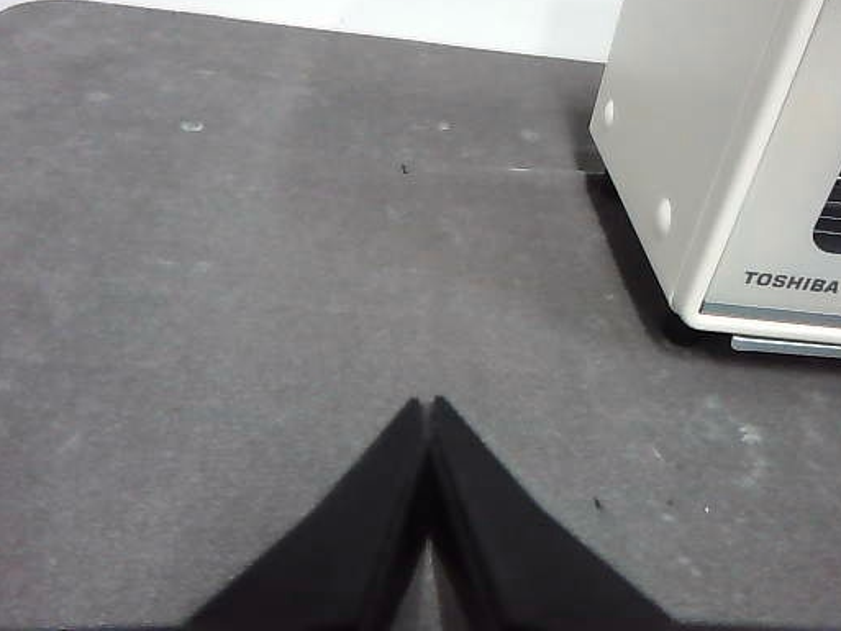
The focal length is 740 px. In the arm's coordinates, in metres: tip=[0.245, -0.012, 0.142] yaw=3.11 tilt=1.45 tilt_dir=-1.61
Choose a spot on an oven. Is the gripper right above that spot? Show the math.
Oven: pixel (777, 90)
Spot straight below the gripper: below the image
Gap right in the image ≈ 0.123 m
Gap up in the image ≈ 0.168 m
Image right, in the arm's axes = (cos(yaw), sin(yaw)) = (cos(3.11), sin(3.11)) = (-1.000, 0.032)
Image up, in the arm's axes = (-sin(yaw), cos(yaw)) = (-0.032, -1.000)
Move = gap right × image right + gap up × image up = 0.123 × (-1.000, 0.032) + 0.168 × (-0.032, -1.000) = (-0.128, -0.164) m
Goal = tip + move = (0.245, -0.012) + (-0.128, -0.164) = (0.117, -0.176) m
Length of the move = √((-0.128)² + (-0.164)²) = 0.208 m
Lined up (within 0.02 m)? 0.208 ≥ 0.02, so no
